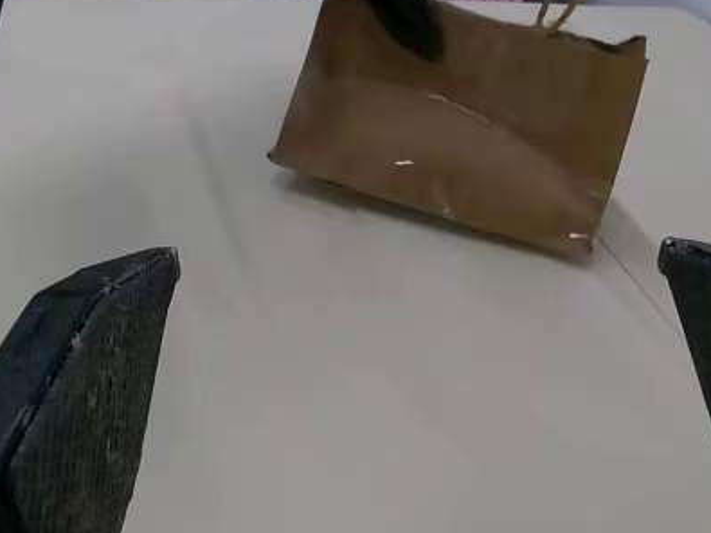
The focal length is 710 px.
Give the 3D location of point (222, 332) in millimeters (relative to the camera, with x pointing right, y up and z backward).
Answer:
(-64, -31, -345)

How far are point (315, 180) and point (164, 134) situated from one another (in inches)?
4.21

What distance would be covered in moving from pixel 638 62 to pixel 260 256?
237 millimetres

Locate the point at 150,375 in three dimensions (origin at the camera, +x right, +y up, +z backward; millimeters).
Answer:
(-27, -14, -93)

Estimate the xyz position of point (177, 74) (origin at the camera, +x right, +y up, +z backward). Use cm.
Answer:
(-13.5, 14.5, -52.6)

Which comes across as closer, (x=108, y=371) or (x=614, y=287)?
(x=108, y=371)

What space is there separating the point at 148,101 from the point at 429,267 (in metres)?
0.24

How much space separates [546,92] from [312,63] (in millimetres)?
140

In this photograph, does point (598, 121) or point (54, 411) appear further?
point (598, 121)

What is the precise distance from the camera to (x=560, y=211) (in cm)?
41.7

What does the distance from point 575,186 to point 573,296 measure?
66 millimetres

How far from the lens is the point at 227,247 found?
1.280 feet

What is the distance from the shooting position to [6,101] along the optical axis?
0.47 metres

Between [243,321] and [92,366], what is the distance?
0.28 meters

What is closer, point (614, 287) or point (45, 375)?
point (45, 375)

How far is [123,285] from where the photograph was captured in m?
0.08

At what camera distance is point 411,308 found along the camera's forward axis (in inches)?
14.82

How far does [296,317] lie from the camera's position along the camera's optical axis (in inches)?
14.15

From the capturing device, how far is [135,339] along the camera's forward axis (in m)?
0.09

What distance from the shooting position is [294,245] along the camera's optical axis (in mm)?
400

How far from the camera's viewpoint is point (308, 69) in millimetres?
426
